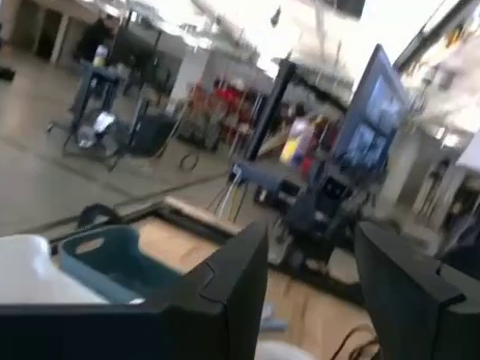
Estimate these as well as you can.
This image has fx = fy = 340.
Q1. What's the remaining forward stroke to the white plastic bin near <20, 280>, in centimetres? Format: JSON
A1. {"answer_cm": 23.1}

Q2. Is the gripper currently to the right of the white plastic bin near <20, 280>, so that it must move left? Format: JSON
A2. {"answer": true}

